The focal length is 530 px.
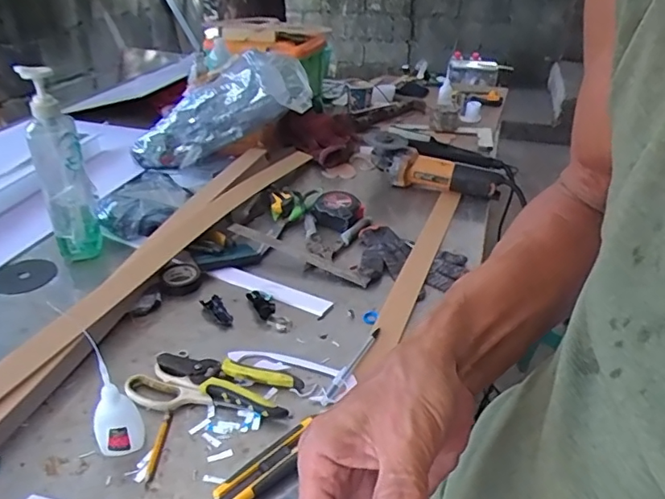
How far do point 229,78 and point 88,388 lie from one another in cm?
69.2

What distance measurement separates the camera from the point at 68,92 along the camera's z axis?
90.86 inches

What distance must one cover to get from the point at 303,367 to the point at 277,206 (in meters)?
0.387

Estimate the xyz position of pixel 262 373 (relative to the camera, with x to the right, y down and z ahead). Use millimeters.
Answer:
(-82, 145, 617)

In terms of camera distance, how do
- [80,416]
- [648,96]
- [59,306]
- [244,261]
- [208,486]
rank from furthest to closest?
[244,261] → [59,306] → [80,416] → [208,486] → [648,96]

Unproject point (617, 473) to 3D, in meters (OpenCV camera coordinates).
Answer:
(0.124, 0.098, 0.230)

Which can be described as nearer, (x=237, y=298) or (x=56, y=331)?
(x=56, y=331)

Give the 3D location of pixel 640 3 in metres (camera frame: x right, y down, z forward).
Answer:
(0.137, -0.109, 0.235)

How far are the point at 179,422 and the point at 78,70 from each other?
7.475ft

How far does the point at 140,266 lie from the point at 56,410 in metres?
0.222

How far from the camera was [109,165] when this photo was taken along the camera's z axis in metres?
1.111

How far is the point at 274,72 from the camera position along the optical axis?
1.100 meters

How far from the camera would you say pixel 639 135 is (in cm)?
23.4

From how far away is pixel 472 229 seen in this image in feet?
3.182

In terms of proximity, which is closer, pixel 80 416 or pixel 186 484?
pixel 186 484

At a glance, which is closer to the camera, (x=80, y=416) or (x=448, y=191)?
(x=80, y=416)

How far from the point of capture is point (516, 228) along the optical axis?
0.395 meters

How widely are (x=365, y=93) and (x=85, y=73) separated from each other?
1675 mm

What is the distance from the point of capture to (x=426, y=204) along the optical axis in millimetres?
1056

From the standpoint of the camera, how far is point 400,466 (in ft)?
0.747

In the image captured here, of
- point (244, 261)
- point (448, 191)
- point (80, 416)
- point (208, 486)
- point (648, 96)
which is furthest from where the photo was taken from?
point (448, 191)

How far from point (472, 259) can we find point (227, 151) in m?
0.596

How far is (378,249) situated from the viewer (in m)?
0.860
